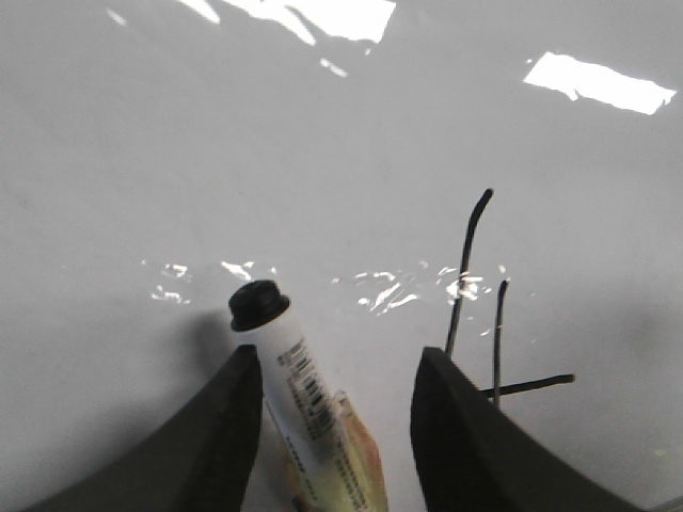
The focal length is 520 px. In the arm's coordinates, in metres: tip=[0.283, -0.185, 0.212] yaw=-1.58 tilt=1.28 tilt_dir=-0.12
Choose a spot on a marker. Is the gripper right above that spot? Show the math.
Marker: pixel (283, 353)
Spot straight below the gripper: (301, 437)
Offset right in the picture ≈ -0.011 m
Offset up in the picture ≈ 0.012 m
Picture right, in the arm's axes = (cos(yaw), sin(yaw)) = (cos(-1.58), sin(-1.58)) = (-0.009, -1.000)
Picture up, in the arm's axes = (-sin(yaw), cos(yaw)) = (1.000, -0.009)
Move = offset right × picture right + offset up × picture up = -0.011 × (-0.009, -1.000) + 0.012 × (1.000, -0.009) = (0.012, 0.011) m
New position = tip + move = (0.283, -0.185) + (0.012, 0.011) = (0.295, -0.174) m
Distance to move = √(0.012² + 0.011²) = 0.016 m
Lined up (within 0.02 m)? 0.016 < 0.02, so yes
